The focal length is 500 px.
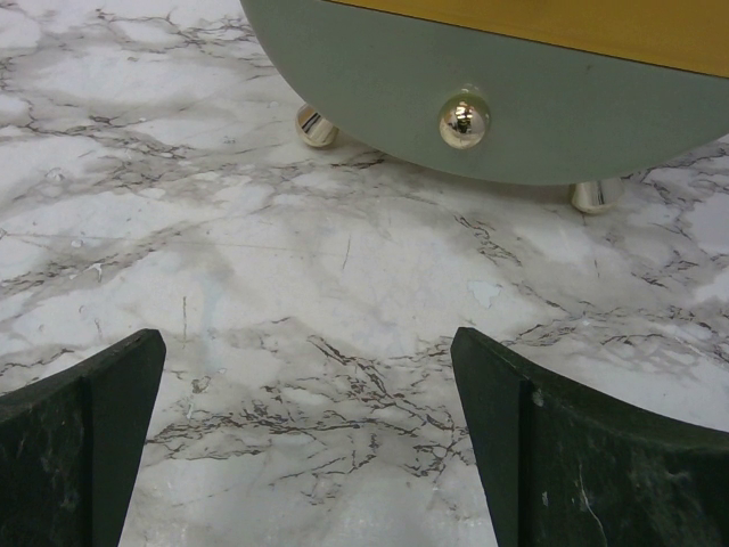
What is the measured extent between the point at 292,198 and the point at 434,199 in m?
0.077

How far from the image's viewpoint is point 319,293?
234mm

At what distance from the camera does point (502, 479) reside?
11.3 cm

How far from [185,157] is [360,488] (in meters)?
0.198

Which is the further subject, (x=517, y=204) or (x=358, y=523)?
(x=517, y=204)

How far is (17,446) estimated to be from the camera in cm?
7.3

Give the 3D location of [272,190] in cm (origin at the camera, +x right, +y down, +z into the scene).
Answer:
(-5.0, -4.5, 26.6)

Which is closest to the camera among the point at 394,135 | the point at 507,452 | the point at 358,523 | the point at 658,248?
the point at 507,452

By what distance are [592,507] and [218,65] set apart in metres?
0.329

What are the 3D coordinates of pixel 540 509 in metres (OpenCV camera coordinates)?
(0.033, 0.044, 0.094)

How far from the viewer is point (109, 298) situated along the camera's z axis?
0.222 metres

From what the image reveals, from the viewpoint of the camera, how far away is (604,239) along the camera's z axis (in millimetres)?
268

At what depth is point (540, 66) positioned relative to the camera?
0.199 metres

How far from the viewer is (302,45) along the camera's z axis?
8.57 inches

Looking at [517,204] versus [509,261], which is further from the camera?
[517,204]

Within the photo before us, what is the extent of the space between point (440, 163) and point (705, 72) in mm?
108

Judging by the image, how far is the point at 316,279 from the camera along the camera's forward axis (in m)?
0.238

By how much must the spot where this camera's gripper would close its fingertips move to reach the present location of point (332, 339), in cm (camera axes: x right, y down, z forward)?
(0.3, 1.0, 7.3)

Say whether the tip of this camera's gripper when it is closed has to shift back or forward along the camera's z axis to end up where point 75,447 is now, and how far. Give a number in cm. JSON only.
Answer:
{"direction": "back", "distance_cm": 5.7}

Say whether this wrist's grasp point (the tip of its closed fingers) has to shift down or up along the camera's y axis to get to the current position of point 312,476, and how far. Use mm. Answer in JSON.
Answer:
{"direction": "down", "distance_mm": 59}

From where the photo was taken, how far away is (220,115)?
0.970 feet

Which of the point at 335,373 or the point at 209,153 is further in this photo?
the point at 209,153

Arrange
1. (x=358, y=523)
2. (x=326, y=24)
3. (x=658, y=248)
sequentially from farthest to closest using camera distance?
(x=658, y=248) > (x=326, y=24) > (x=358, y=523)

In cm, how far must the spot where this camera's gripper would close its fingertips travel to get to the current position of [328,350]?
7.2

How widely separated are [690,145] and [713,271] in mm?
82

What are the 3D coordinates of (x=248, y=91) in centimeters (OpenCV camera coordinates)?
(-7.4, -11.6, 31.0)

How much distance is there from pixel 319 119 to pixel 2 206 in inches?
6.88
